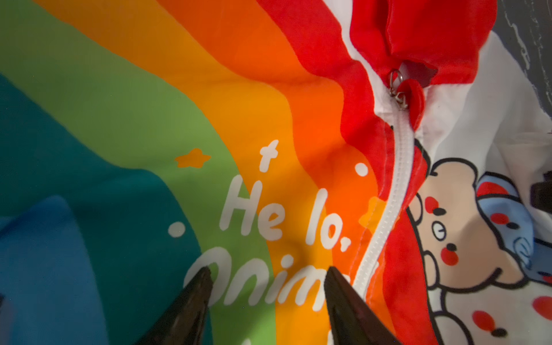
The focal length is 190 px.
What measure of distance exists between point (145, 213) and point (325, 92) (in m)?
0.110

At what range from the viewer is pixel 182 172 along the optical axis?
89 mm

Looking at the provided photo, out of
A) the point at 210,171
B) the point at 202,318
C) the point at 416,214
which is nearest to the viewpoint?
the point at 202,318

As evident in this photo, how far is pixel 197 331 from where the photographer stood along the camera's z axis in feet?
0.220

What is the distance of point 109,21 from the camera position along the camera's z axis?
3.24 inches

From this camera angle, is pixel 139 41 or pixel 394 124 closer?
pixel 139 41

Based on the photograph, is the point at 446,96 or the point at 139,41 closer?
the point at 139,41

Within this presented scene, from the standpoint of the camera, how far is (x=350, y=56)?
0.128 metres

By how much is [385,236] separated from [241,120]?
111 millimetres

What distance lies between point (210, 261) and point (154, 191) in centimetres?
4.0

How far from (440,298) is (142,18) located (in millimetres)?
239

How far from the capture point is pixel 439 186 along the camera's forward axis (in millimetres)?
148

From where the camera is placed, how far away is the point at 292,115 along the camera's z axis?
109 millimetres

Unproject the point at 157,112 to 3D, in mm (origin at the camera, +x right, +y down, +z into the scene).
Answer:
(-50, -23, 85)

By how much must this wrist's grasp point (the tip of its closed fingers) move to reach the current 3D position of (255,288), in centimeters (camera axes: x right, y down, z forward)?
(-0.8, 0.7, 0.3)

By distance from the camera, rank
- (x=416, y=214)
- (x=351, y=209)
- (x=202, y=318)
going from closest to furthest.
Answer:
(x=202, y=318) → (x=351, y=209) → (x=416, y=214)

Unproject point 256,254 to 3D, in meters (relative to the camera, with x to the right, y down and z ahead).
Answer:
(-0.007, 0.041, 0.098)

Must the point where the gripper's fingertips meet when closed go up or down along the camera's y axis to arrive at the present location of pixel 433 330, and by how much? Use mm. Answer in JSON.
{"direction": "down", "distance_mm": 55}

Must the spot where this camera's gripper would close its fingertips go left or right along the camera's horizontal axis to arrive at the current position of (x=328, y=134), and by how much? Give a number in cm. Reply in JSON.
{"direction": "right", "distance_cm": 3.5}

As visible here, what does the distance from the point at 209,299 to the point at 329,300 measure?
5.4 centimetres

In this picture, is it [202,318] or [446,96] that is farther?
[446,96]

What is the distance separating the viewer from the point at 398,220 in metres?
0.144

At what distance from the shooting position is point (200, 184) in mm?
91

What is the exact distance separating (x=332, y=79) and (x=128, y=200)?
0.123m

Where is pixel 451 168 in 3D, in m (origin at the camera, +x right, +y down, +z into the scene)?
(0.139, 0.000, 0.148)

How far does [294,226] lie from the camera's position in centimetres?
10.4

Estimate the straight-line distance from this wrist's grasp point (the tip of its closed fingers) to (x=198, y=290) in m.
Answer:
0.034
